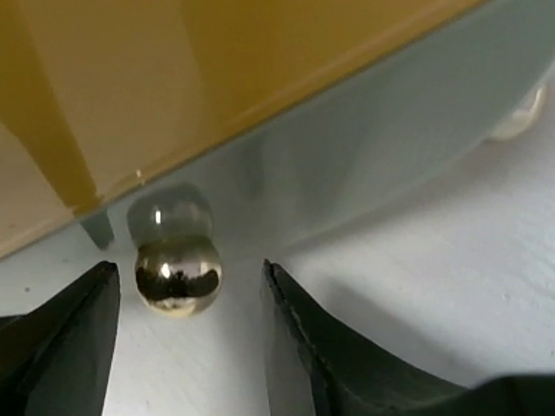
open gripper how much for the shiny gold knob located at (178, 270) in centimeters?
2.0
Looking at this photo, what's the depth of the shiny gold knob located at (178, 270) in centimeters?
13.0
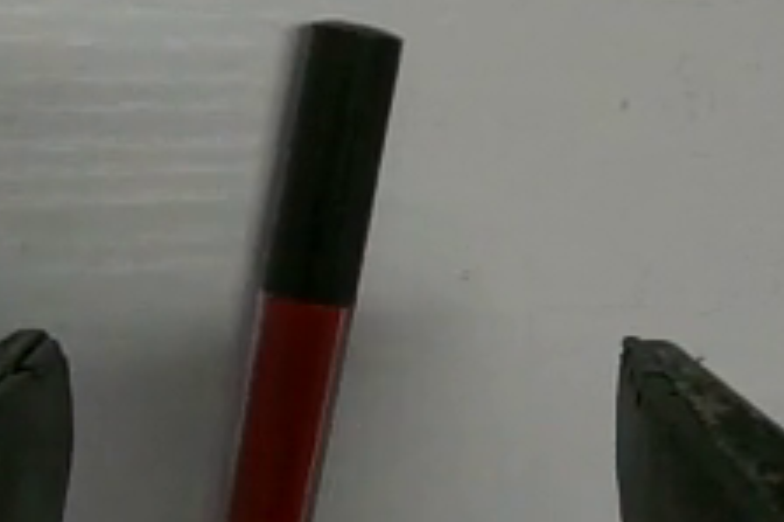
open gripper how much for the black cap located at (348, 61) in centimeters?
1.4
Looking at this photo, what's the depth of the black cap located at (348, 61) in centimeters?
18.8
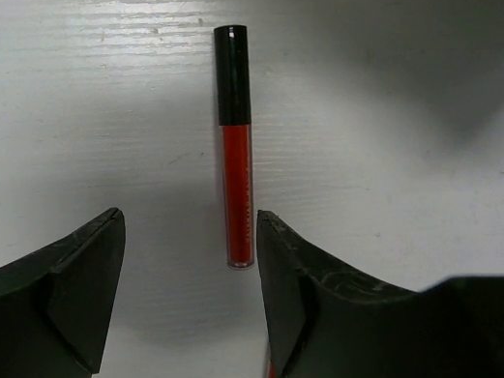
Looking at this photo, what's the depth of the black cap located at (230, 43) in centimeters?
14.7
